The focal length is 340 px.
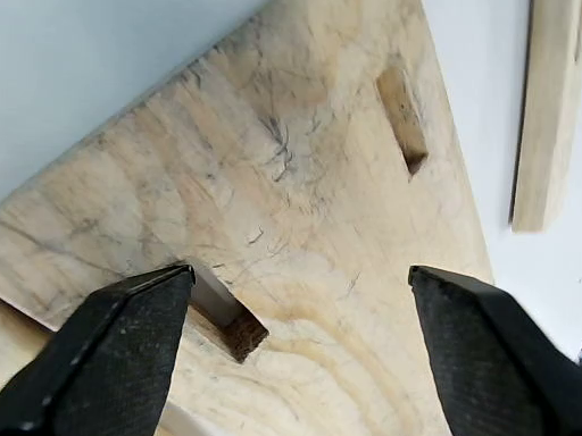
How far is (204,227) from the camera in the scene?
0.096 m

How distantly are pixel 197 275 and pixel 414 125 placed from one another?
9.1cm

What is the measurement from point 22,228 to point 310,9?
0.088 metres

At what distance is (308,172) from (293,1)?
0.142ft

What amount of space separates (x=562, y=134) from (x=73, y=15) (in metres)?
0.231

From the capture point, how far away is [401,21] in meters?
0.112

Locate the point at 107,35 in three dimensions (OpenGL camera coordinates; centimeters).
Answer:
(-4.3, 4.2, -8.8)

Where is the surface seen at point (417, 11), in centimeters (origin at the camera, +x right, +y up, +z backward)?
(4.0, 6.4, -11.5)

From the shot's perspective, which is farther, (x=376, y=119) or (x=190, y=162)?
(x=376, y=119)

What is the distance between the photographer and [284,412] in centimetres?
12.9

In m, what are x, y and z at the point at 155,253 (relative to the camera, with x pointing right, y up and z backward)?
(-0.035, -0.010, -0.091)

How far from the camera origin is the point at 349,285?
0.421 ft

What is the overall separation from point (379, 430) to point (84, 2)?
0.203 meters

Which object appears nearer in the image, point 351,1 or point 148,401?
point 148,401

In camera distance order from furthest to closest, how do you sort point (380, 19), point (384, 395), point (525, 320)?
point (384, 395)
point (380, 19)
point (525, 320)

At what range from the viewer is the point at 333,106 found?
10.7 cm

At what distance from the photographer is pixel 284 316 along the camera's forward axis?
11.6cm

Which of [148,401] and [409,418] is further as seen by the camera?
[409,418]

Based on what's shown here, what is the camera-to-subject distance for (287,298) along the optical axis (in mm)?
115

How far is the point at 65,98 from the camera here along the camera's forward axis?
8.4 cm

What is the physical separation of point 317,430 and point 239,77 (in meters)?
0.140

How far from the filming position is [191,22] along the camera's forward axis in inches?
3.70

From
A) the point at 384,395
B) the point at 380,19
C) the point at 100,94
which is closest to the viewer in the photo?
the point at 100,94
